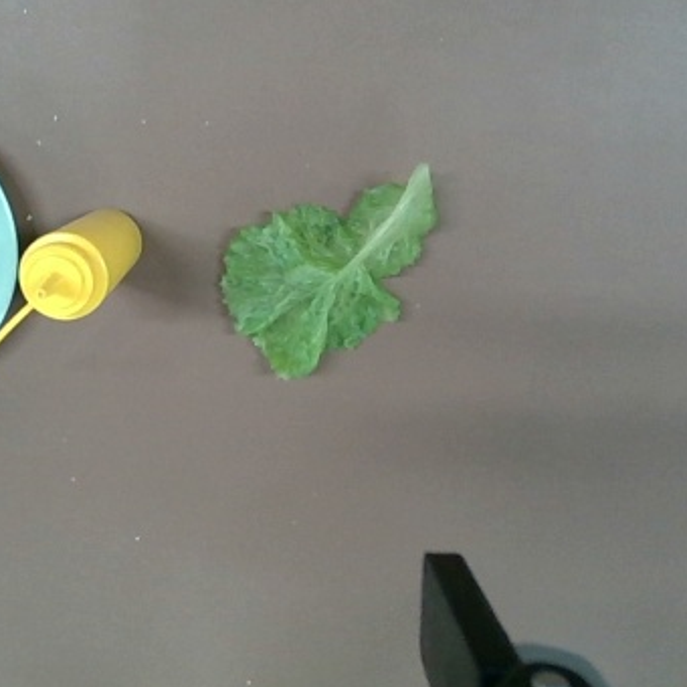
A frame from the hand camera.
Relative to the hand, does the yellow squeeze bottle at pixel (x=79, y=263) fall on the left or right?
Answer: Left.
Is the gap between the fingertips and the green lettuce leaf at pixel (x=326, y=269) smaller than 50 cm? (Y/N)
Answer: Y.
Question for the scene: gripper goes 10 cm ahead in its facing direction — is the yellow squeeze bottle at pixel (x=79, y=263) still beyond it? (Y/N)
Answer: Y.
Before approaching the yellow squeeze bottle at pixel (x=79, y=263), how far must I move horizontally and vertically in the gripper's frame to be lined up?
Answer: Left by 7.6 cm, then up by 4.3 cm.
